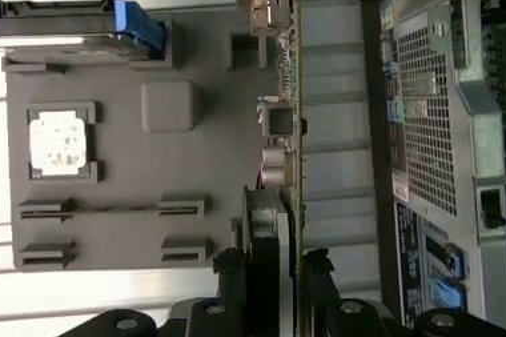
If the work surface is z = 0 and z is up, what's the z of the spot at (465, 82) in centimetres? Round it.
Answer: 15cm
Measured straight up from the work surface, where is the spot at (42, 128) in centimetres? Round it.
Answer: 2cm
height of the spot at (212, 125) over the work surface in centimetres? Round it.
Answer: 0cm
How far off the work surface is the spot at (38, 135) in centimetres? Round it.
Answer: 2cm
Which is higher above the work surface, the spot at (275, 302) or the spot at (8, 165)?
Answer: the spot at (275, 302)
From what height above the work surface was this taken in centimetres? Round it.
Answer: 43cm
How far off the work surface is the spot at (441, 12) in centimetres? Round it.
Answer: 15cm
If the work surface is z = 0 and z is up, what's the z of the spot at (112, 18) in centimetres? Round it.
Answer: 15cm
